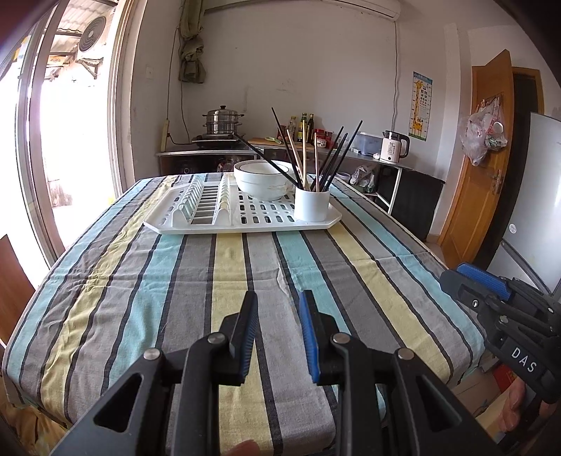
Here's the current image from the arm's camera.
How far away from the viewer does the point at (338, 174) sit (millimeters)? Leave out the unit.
1691
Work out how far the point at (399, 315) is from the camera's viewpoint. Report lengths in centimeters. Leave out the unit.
23.2
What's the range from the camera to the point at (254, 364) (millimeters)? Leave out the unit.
173
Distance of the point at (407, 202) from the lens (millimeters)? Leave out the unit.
1719
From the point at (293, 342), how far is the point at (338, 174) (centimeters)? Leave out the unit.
170.2
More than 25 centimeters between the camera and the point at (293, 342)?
No
